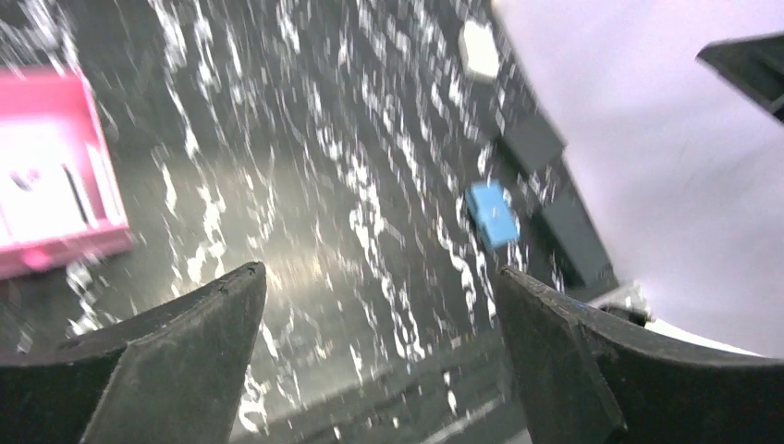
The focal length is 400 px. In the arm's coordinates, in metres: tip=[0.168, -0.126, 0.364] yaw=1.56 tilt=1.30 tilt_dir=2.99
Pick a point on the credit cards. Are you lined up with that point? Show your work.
Credit cards: at (37, 191)
Spot straight below the gripper: (233, 350)
Offset right in the picture ≈ -0.209 m
Offset up in the picture ≈ 0.141 m
Picture right, in the arm's axes = (cos(yaw), sin(yaw)) = (cos(1.56), sin(1.56)) = (0.011, 1.000)
Picture up, in the arm's axes = (-sin(yaw), cos(yaw)) = (-1.000, 0.011)
Move = offset right × picture right + offset up × picture up = -0.209 × (0.011, 1.000) + 0.141 × (-1.000, 0.011) = (-0.143, -0.207) m
New position = tip + move = (0.168, -0.126) + (-0.143, -0.207) = (0.025, -0.333) m
Distance to move = √((-0.143)² + (-0.207)²) = 0.252 m
Lined up (within 0.02 m)? 0.252 ≥ 0.02, so no
